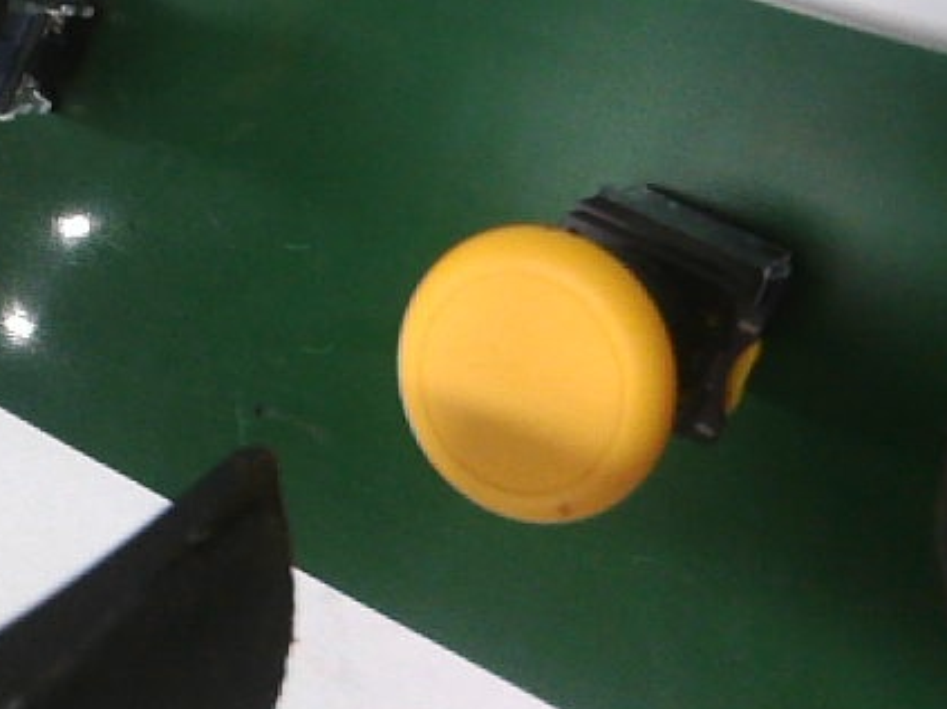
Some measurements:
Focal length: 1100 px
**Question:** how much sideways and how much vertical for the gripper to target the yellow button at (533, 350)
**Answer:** 0.013 m left, 0.004 m up

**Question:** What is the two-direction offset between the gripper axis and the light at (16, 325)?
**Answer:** 0.155 m left, 0.054 m down

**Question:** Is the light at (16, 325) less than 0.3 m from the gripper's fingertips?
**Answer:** yes

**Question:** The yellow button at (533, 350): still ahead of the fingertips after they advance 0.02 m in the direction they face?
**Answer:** yes

